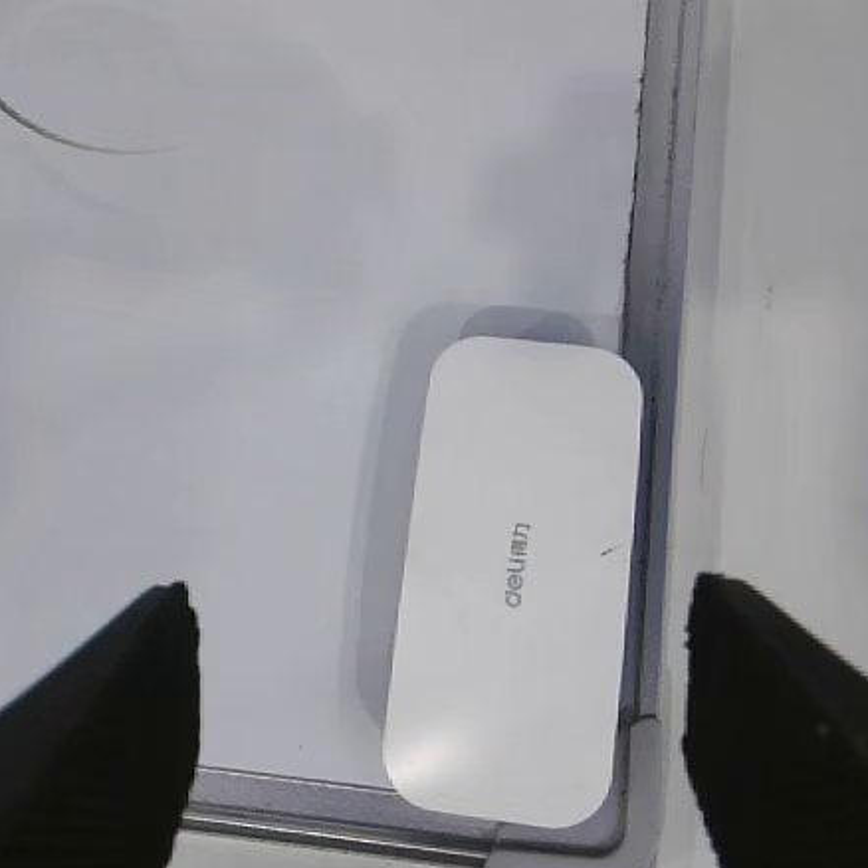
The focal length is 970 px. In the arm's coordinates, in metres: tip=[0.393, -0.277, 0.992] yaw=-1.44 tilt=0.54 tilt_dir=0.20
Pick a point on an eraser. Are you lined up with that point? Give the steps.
Eraser: at (516, 579)
Spot straight below the gripper: (451, 593)
Offset right in the picture ≈ 0.018 m
Offset up in the picture ≈ 0.004 m
Picture right, in the arm's axes = (cos(yaw), sin(yaw)) = (cos(-1.44), sin(-1.44)) = (0.130, -0.991)
Picture up, in the arm's axes = (-sin(yaw), cos(yaw)) = (0.991, 0.130)
Move = offset right × picture right + offset up × picture up = 0.018 × (0.130, -0.991) + 0.004 × (0.991, 0.130) = (0.006, -0.017) m
Goal = tip + move = (0.393, -0.277) + (0.006, -0.017) = (0.399, -0.294) m
Length of the move = √(0.006² + (-0.017)²) = 0.018 m
Lined up (within 0.02 m)? 0.018 < 0.02, so yes
